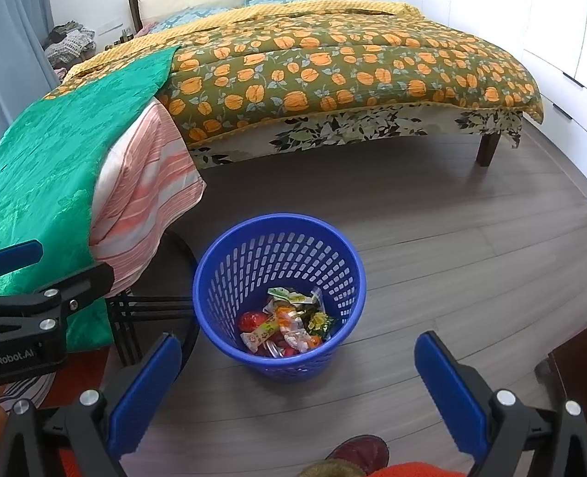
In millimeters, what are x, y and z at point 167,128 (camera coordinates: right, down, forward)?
(-241, -215, 479)

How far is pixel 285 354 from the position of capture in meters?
0.501

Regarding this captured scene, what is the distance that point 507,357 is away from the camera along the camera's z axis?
50.6 cm

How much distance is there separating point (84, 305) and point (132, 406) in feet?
0.247

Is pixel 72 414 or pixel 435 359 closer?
pixel 72 414

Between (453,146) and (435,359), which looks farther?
(453,146)

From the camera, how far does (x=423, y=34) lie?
2.149 feet

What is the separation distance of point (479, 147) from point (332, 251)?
0.942 m

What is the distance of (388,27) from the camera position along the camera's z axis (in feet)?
2.289

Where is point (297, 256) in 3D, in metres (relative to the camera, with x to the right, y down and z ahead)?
(0.008, 0.035, 0.545)

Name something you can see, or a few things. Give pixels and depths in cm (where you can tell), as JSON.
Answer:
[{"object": "blue perforated waste basket", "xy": [227, 273], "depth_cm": 49.5}, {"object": "green patterned cloth", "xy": [37, 177]}]

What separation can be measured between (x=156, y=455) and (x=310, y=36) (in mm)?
1064

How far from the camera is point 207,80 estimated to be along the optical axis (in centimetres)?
54.9

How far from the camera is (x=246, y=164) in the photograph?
101.3 cm

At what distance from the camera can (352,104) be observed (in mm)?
583

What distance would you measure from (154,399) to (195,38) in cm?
107.4

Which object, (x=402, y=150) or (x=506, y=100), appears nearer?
(x=506, y=100)

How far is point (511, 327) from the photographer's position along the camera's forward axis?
0.552 metres
